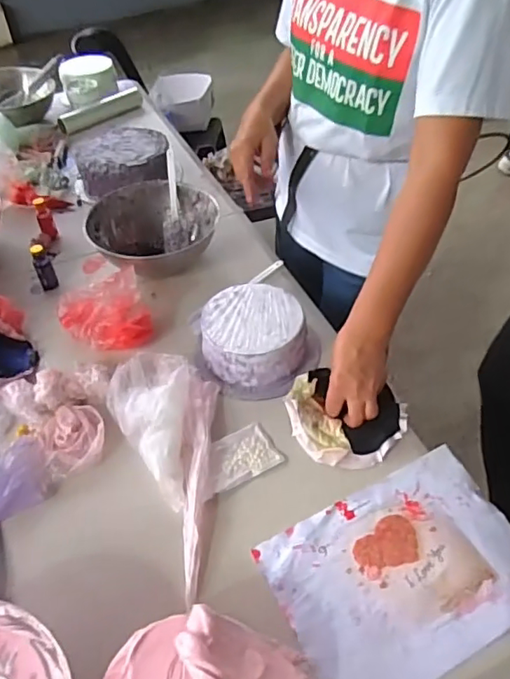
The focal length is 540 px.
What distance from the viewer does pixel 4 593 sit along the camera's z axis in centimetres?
60.3

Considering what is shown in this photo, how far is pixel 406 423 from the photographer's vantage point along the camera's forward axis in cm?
72.2

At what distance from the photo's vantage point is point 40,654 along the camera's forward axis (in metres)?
0.516

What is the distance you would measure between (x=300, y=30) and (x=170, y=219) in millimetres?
394

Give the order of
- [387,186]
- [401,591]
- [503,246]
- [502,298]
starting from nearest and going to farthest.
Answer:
[401,591] → [387,186] → [502,298] → [503,246]

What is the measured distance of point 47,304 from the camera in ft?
3.091

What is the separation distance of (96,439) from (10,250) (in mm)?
515

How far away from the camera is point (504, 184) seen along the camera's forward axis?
2219mm

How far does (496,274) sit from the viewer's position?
1.946 m

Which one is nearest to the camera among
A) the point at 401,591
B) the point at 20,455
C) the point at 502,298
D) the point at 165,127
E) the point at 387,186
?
the point at 401,591

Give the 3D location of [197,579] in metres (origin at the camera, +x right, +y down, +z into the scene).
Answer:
(-0.064, 0.268, 0.607)

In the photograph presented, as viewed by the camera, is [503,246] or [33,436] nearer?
[33,436]

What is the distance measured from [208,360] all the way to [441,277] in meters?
1.414

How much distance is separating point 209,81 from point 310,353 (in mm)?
1543

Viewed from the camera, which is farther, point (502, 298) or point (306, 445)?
point (502, 298)

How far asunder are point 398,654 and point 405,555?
0.346 ft

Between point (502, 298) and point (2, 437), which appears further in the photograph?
point (502, 298)

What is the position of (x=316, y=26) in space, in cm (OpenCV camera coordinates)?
(8.3, -42.5, 73.9)

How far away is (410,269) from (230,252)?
1.410 ft

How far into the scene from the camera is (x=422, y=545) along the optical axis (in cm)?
62.9

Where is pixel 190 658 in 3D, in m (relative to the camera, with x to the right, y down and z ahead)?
(-0.040, 0.197, 0.337)

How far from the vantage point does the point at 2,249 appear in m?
1.043

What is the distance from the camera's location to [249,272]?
1.003 meters
